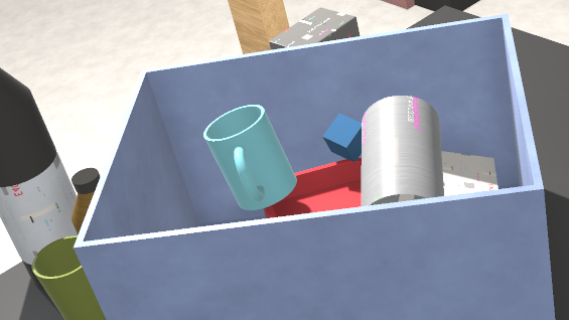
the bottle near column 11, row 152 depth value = 107.7 cm
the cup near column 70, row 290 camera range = 104.0 cm
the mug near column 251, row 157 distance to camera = 96.5 cm
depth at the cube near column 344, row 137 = 102.6 cm
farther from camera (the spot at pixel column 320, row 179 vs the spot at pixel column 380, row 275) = the spot at pixel column 320, row 179
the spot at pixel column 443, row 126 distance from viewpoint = 111.1 cm
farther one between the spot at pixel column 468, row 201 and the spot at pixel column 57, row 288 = the spot at pixel column 57, row 288
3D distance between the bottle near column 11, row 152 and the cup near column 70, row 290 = 16.3 cm
